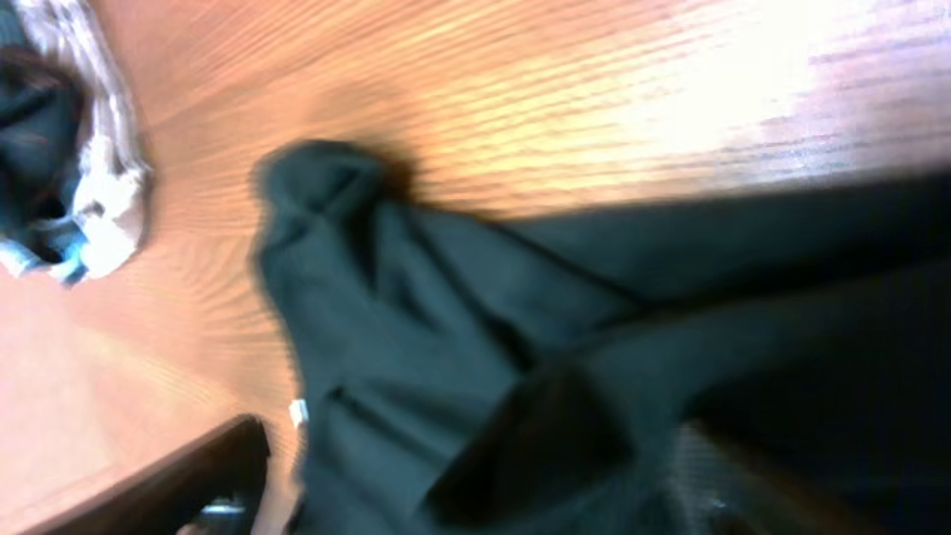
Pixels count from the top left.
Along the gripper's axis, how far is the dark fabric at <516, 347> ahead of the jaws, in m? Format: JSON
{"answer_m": 0.07}
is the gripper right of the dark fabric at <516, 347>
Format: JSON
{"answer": false}
